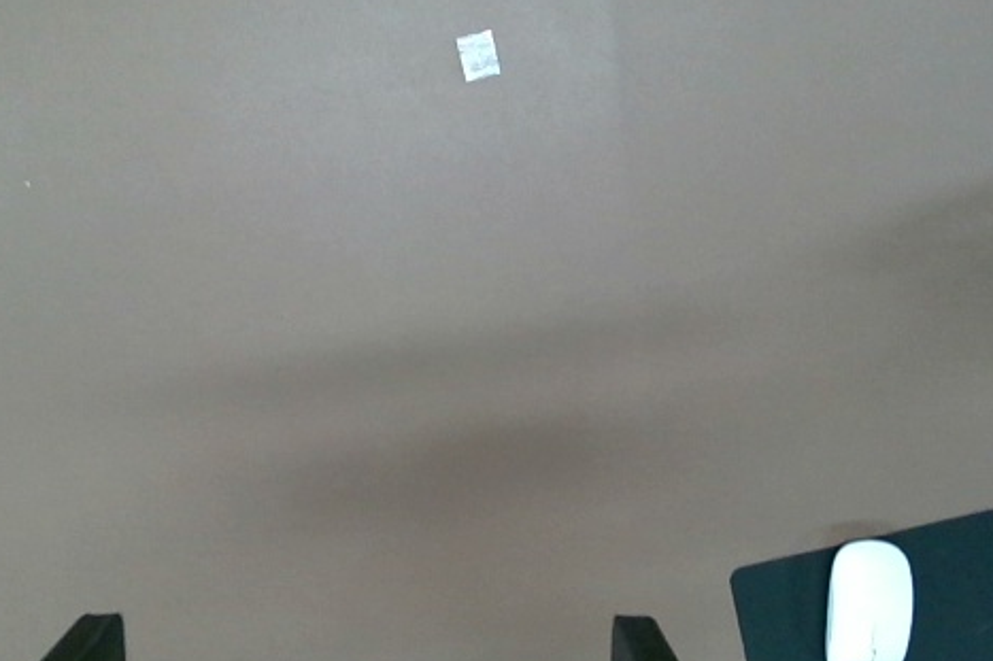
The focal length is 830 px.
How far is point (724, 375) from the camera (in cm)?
59.3
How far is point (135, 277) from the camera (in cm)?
59.1
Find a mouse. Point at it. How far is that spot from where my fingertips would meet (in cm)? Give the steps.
Where the fingertips would meet: at (369, 635), depth: about 16.4 cm
Mouse: at (870, 606), depth: about 60.4 cm
Forward = object depth - fingertip depth = 60.4 - 16.4 = 44.0 cm
Right of the fingertips: about 34.3 cm
Down from the fingertips: about 14.7 cm
Straight-line distance = sqrt(forward^2 + right^2 + down^2) = sqrt(44.0^2 + 34.3^2 + 14.7^2) = 57.7 cm
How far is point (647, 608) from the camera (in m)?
0.629
